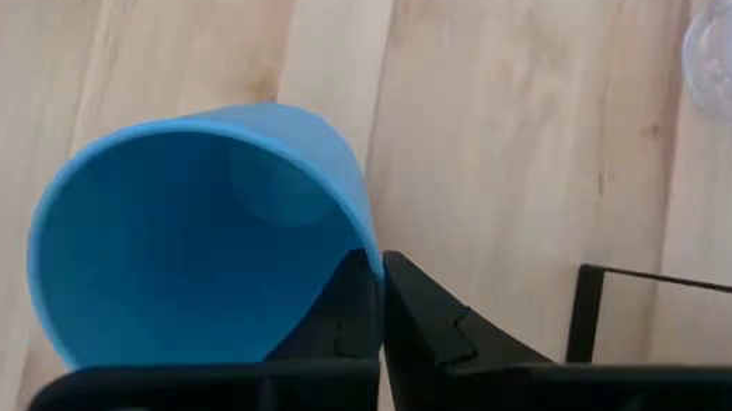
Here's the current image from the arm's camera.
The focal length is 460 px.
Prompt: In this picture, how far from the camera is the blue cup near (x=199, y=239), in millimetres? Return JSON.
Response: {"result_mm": 149}

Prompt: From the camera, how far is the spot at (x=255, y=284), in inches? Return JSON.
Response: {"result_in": 6.0}

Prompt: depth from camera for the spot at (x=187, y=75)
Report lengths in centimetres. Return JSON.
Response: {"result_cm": 20.5}

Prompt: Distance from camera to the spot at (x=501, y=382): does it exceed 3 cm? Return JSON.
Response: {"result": true}

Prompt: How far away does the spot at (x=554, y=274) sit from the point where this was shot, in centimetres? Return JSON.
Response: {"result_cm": 20.5}

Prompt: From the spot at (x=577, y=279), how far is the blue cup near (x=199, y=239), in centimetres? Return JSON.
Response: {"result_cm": 16.0}

